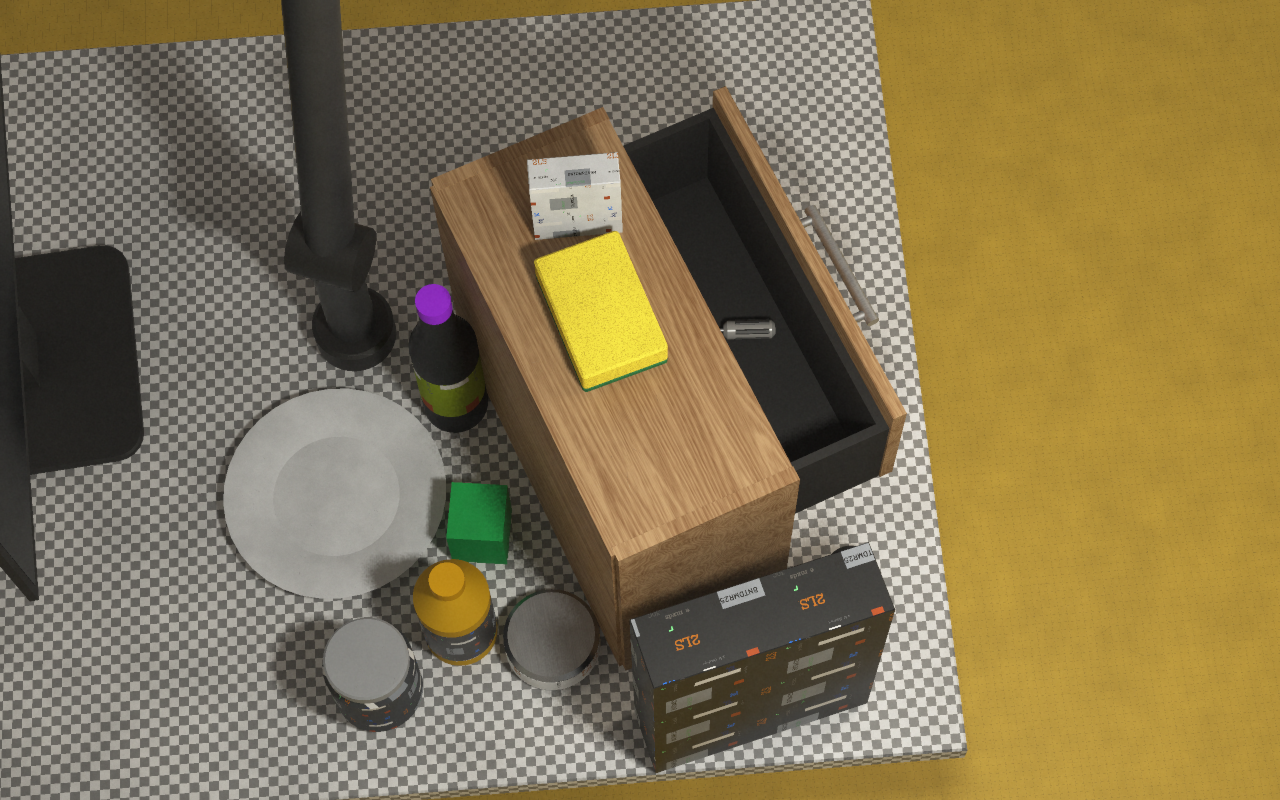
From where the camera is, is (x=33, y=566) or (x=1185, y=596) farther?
(x=1185, y=596)

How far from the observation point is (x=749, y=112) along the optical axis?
2325mm

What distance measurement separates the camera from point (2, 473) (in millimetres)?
1957

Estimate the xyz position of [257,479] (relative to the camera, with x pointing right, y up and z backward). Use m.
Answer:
(-0.349, -0.073, -2.178)

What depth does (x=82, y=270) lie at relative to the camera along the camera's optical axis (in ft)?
7.412

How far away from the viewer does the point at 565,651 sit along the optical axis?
208.8 cm

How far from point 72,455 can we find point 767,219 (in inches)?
27.21

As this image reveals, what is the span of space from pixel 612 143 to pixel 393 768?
1.906 ft

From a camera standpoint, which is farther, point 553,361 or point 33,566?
point 33,566

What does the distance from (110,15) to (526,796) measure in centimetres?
116.8

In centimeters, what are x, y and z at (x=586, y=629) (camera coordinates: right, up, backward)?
(-4.7, -20.2, -209.6)

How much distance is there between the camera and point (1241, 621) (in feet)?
9.099

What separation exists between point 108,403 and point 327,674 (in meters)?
0.378

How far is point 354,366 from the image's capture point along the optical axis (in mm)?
2213

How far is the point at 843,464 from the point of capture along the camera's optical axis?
6.355ft

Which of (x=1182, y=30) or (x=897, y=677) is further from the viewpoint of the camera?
(x=1182, y=30)

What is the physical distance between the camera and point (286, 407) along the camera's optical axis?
86.60 inches
